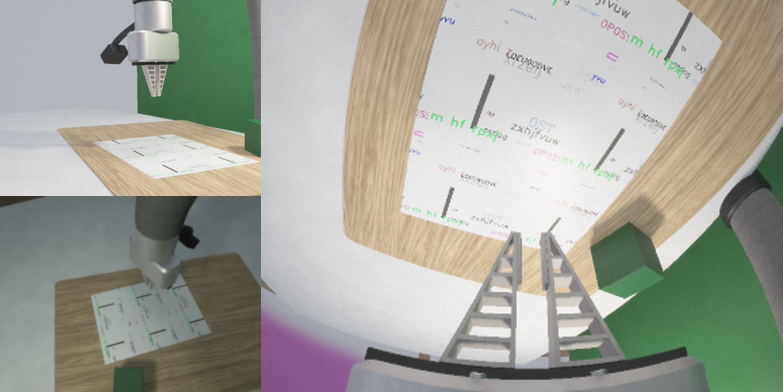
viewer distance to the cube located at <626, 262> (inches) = 10.6
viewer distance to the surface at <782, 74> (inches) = 6.2
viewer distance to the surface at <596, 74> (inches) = 6.9
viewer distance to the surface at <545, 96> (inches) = 7.4
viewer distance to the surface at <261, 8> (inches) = 3.9
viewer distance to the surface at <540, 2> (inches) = 5.5
